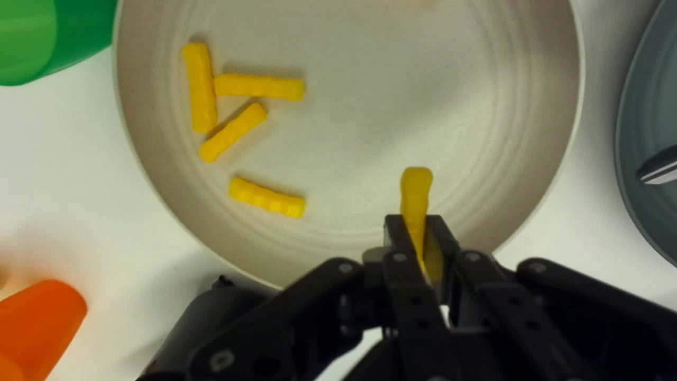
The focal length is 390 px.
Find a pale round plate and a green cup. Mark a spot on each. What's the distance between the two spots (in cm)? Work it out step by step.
Pale round plate: at (442, 77), depth ≈ 22.5 cm
Green cup: at (55, 30), depth ≈ 16.4 cm
Offset in the image plane ≈ 18.0 cm
Depth offset = 22.5 − 16.4 = 6.1 cm
Distance = √(offset in the image plane² + depth offset²) = √(18.0² + 6.1²) = 19.0 cm
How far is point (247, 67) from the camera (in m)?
0.236
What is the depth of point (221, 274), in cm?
32.0
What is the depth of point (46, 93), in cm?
26.5
